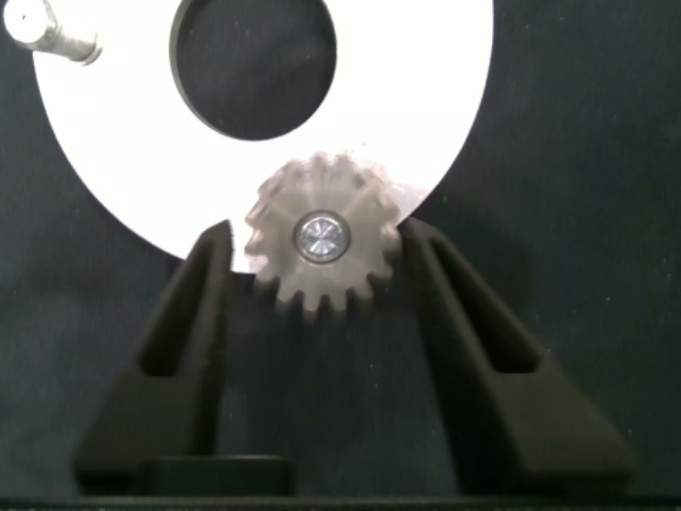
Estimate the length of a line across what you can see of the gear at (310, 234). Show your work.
Physical size ≈ 3.5 cm
Opposite edges: (253, 234), (397, 234)
Size in pixels = 397 - 253 = 144 px
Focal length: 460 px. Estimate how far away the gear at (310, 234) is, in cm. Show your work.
Distance from the camera = focal length × physical size / size in pixels = 460 × 3.5 / 144 = 11.2 cm
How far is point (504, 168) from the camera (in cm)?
14.4
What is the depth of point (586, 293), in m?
0.153
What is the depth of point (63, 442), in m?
0.193
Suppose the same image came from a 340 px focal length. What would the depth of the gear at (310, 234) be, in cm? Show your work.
Distance from the camera = focal length × physical size / size in pixels = 340 × 3.5 / 144 = 8.3 cm
